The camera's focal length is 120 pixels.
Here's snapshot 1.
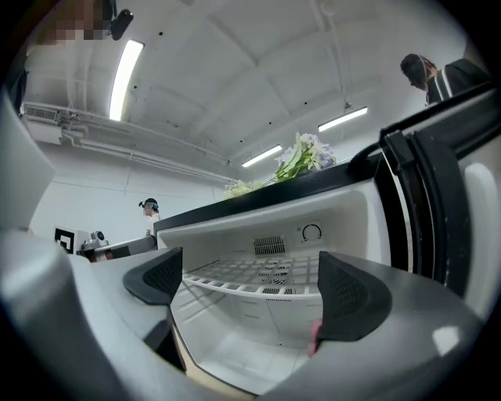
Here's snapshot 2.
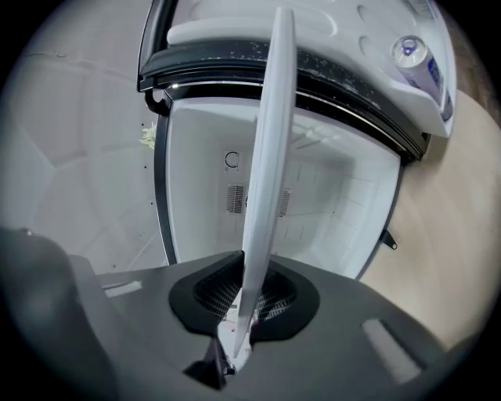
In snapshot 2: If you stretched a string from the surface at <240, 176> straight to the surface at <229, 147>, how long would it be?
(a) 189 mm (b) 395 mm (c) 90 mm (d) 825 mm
c
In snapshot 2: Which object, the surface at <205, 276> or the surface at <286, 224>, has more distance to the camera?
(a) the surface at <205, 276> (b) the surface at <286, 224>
b
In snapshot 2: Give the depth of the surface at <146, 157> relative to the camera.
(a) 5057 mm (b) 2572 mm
b
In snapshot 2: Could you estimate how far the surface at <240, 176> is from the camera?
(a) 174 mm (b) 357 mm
b
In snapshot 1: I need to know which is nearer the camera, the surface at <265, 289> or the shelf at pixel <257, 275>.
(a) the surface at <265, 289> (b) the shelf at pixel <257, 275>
a
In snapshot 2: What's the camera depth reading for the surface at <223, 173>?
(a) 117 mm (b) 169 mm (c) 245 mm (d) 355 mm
d
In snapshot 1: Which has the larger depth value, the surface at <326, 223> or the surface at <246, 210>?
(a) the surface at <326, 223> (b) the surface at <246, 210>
a
